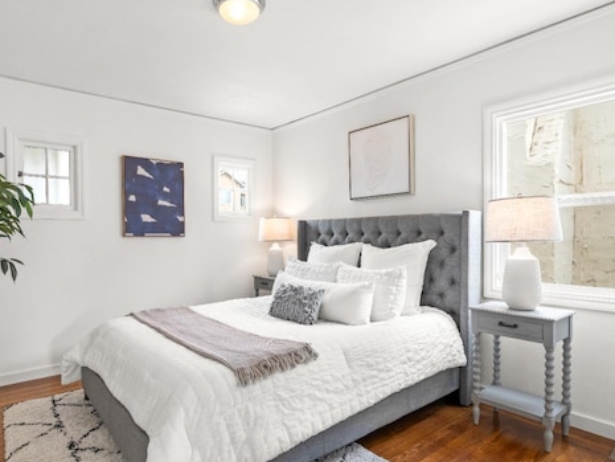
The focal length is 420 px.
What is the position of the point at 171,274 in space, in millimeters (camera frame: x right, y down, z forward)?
(-1411, 450, 4155)

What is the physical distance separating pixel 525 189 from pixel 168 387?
2694 mm

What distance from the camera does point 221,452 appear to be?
5.50 feet

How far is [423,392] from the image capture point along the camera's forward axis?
274 cm

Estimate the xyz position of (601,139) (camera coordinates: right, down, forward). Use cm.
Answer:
(183, -57, 281)

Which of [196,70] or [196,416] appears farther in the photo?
[196,70]

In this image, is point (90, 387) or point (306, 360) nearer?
point (306, 360)

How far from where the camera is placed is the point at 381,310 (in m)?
2.86

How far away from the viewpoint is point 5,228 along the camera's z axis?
2.82m

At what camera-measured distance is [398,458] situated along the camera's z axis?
90.6 inches

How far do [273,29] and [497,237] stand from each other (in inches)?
75.0

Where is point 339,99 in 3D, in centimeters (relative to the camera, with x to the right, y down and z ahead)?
(29, -126, 408)

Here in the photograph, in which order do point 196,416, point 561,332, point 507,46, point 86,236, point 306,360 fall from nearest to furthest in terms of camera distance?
point 196,416 < point 306,360 < point 561,332 < point 507,46 < point 86,236

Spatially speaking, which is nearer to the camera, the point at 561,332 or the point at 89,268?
the point at 561,332

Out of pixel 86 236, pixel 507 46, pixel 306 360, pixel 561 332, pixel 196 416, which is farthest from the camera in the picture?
pixel 86 236

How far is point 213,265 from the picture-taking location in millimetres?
4485

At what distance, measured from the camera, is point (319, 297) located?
2.81 meters

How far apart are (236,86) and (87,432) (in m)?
2.85

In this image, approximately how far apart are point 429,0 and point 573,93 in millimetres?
1110

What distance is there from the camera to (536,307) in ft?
8.70

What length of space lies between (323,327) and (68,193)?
2.61 m

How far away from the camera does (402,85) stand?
12.0 feet

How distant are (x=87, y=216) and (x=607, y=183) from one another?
3.93m
